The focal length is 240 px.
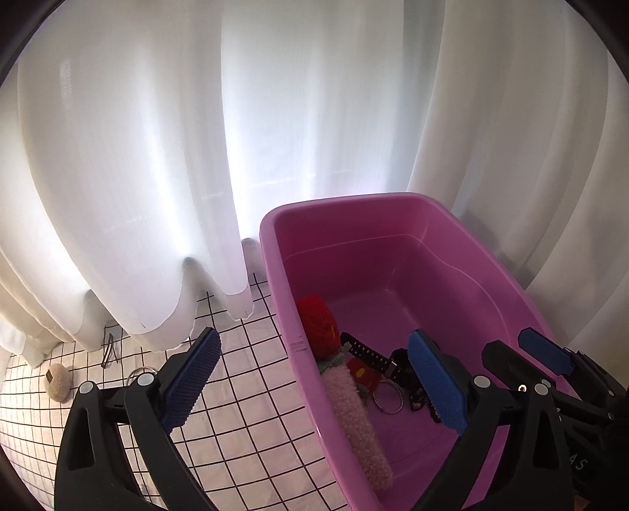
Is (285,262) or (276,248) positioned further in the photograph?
(285,262)

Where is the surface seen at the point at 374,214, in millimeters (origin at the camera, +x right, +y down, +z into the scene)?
(80, -69, 320)

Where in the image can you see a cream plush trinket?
(57, 381)

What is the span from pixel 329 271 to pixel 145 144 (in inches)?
11.93

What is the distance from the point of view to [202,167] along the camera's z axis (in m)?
0.200

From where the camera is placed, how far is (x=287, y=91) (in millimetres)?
229

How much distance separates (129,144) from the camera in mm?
171

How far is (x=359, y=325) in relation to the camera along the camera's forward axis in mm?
386

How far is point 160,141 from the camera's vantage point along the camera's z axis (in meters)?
0.203

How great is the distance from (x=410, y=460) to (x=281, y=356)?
0.250 metres

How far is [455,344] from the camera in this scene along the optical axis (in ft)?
1.011

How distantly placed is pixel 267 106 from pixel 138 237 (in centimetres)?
21.0

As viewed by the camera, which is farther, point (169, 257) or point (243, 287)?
point (243, 287)

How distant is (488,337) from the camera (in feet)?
0.826

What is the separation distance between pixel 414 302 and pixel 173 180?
40.5 centimetres

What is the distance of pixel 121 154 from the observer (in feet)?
0.530

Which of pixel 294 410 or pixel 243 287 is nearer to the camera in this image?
pixel 294 410

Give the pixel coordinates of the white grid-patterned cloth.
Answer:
(244, 385)

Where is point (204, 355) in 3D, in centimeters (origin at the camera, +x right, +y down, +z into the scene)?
(-4.9, 4.0, 9.2)
